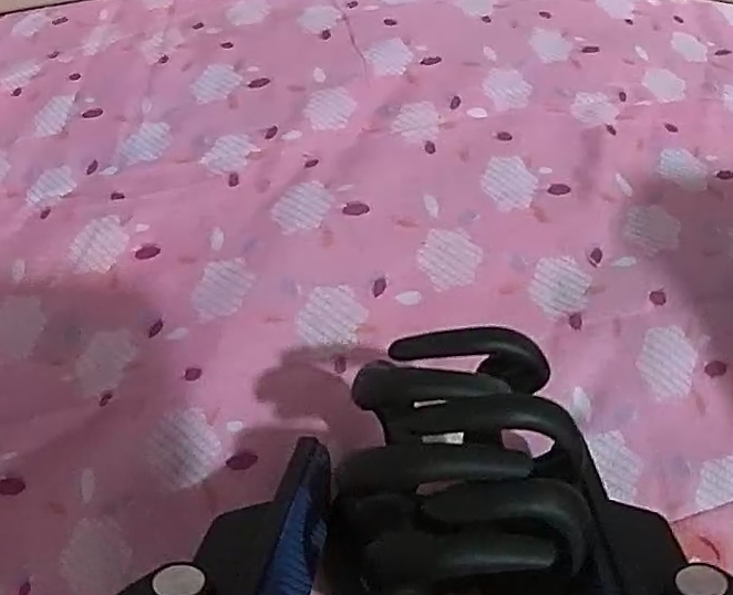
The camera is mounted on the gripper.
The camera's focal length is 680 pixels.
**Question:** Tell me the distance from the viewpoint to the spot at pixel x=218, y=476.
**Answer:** 12.9 cm.

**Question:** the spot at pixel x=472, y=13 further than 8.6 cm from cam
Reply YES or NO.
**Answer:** YES.

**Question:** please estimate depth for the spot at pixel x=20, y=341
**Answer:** 14.7 cm.

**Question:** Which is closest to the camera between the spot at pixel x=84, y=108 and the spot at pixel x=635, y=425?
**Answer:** The spot at pixel x=635, y=425.

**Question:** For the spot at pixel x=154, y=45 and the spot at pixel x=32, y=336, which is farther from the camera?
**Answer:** The spot at pixel x=154, y=45.

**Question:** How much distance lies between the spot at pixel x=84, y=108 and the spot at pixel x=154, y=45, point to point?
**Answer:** 3.3 cm.

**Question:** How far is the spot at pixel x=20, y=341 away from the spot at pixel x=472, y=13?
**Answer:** 16.7 cm.

